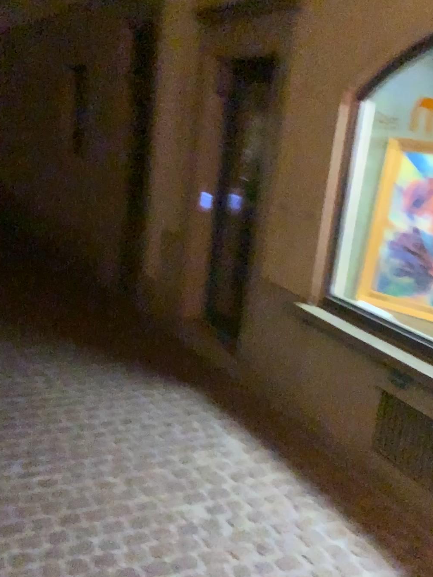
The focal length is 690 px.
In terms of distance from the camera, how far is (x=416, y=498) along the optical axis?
3099 millimetres

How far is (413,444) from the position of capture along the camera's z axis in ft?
10.2

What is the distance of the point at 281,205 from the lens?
418cm

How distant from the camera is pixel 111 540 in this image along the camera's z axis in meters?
2.72

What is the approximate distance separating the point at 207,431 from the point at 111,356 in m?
1.38

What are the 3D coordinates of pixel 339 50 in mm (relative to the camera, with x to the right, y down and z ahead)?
(641, -1238, 3563)

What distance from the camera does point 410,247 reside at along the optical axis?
368cm

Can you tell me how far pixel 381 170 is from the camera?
12.2 feet

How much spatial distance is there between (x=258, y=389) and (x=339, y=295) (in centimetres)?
92

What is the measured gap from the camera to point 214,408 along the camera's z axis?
4066 millimetres

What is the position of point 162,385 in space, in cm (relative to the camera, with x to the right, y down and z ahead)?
(-34, 62, 440)

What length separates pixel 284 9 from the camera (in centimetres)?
402

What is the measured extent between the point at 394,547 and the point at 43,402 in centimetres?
214

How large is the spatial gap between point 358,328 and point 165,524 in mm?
1335

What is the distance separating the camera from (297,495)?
314 centimetres

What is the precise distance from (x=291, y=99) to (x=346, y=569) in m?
2.56

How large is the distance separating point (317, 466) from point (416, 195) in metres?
1.49

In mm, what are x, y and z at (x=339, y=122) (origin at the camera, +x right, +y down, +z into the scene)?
(637, -863, 3552)
